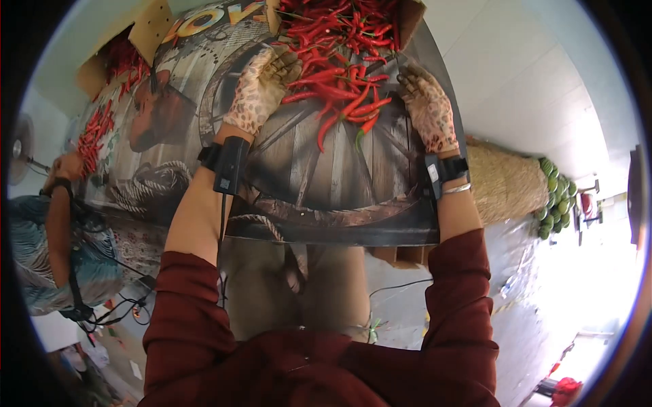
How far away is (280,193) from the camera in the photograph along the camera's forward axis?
30.5 centimetres

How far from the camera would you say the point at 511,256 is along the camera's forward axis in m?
1.115

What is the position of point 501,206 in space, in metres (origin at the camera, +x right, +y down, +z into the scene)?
(1.097, 0.050, 0.972)

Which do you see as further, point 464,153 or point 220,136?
point 464,153

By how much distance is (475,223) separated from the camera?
26.9 centimetres

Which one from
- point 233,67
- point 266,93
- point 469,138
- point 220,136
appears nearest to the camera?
point 220,136

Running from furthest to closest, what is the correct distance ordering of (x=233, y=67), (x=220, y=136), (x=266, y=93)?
(x=233, y=67) > (x=266, y=93) > (x=220, y=136)

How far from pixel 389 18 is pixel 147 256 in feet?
2.759

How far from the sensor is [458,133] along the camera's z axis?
0.351 metres

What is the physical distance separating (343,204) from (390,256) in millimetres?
598

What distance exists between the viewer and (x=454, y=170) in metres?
0.279

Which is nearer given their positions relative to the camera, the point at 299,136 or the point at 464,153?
the point at 299,136

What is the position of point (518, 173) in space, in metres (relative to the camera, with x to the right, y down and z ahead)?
(1.302, -0.172, 0.962)

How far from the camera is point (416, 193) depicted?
0.324m

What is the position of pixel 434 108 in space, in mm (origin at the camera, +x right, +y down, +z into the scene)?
(164, -138, 267)

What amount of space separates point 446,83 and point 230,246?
0.638m

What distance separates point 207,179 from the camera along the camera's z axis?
0.804ft

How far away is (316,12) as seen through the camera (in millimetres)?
306

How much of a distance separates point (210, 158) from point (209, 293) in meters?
0.179

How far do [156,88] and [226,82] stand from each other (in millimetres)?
200

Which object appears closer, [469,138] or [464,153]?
[464,153]

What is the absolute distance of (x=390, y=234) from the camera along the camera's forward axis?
0.311 metres

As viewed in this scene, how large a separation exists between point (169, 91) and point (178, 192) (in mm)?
233
